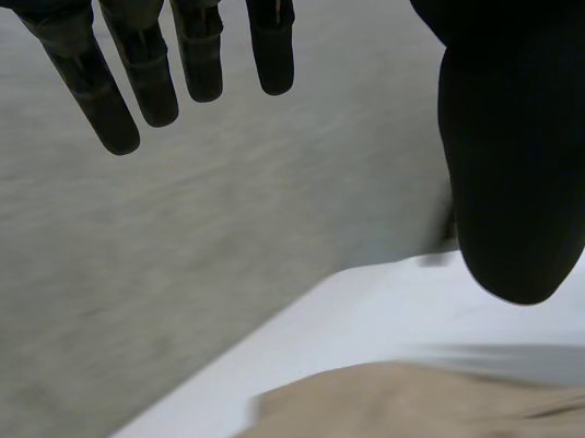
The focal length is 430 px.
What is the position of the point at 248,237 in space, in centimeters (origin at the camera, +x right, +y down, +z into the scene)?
(-8.4, 3.6, 81.9)

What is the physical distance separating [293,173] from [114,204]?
1.319 ft

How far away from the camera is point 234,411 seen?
19.98 inches

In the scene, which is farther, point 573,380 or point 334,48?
point 334,48

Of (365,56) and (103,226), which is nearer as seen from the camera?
(103,226)

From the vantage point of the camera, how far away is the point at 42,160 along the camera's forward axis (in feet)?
1.937

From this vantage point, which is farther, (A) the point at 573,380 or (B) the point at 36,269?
(B) the point at 36,269

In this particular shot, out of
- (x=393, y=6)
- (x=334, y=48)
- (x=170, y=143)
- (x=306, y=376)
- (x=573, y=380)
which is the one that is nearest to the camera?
(x=573, y=380)

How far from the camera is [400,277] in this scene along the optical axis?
0.750 m

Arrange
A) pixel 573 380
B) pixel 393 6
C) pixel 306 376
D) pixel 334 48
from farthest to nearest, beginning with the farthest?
pixel 393 6, pixel 334 48, pixel 306 376, pixel 573 380

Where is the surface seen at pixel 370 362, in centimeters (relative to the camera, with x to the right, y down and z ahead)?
(8.9, 16.6, 49.3)

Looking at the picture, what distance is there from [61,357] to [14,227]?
185mm

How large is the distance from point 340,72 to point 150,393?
0.866 meters

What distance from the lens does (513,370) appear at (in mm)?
385

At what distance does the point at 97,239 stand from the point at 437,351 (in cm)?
48.6

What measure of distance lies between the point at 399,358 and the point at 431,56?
128.6 centimetres

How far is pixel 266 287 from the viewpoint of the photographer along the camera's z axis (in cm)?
82.7

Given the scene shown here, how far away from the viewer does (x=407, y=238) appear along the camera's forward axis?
3.939ft

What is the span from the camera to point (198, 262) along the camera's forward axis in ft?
2.406

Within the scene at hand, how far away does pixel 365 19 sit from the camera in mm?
1232

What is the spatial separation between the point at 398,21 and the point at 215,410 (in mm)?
1271

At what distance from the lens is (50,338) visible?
558 mm

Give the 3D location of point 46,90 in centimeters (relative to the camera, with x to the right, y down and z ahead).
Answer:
(-35.5, -18.6, 61.0)
